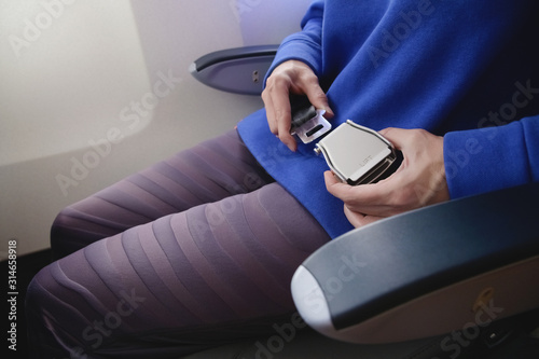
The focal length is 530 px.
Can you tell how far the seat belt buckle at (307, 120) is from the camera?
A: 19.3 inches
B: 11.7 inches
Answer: A
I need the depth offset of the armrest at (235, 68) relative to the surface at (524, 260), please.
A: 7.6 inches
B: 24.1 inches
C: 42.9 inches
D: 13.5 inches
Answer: D
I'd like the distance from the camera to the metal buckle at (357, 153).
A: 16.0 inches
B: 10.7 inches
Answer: A
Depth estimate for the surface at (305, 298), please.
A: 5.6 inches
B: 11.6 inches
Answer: B
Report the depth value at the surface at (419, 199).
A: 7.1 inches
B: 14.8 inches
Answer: B
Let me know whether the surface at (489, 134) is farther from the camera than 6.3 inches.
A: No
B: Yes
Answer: B
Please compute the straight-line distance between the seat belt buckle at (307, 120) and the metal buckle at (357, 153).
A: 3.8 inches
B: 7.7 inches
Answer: A
